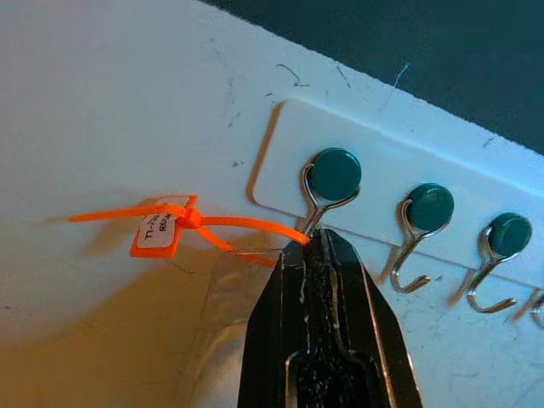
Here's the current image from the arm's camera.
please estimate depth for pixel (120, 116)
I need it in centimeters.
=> 11.2cm
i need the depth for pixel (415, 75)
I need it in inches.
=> 5.0in
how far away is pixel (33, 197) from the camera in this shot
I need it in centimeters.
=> 11.5cm
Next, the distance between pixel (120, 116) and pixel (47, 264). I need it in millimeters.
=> 60mm
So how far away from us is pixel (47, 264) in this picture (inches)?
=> 4.8in
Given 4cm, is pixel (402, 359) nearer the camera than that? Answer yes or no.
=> no
